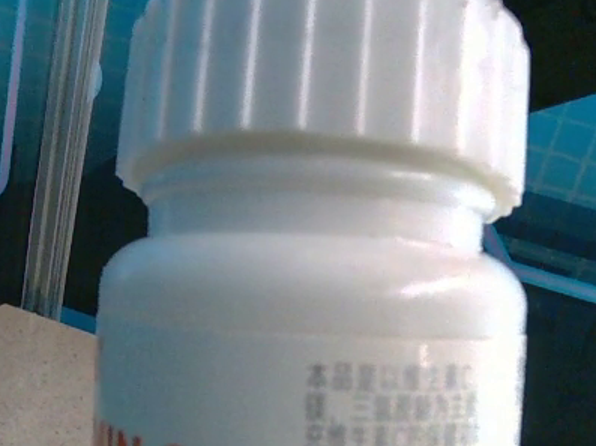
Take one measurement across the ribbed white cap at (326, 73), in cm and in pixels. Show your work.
Physical span: about 4.1 cm
Edges: (129, 58), (527, 90)
Apparent span = sqrt((527 - 129)^2 + (90 - 58)^2) = 399 px
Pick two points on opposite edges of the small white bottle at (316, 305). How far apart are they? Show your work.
Physical span: about 4.1 cm
Edges: (101, 298), (524, 312)
Apparent span = sqrt((524 - 101)^2 + (312 - 298)^2) = 423 px
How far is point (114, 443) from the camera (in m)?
0.05
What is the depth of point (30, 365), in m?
0.61
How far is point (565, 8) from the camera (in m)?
0.13
